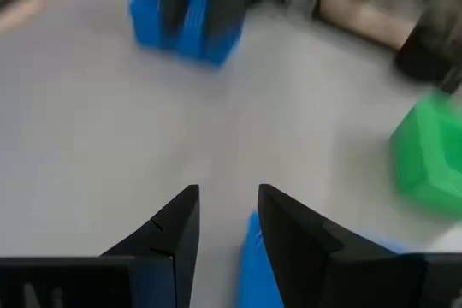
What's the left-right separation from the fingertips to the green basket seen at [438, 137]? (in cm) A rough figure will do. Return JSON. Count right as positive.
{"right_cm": 26}

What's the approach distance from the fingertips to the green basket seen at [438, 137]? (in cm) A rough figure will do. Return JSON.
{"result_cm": 22}

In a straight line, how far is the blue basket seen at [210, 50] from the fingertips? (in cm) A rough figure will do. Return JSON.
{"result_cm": 33}

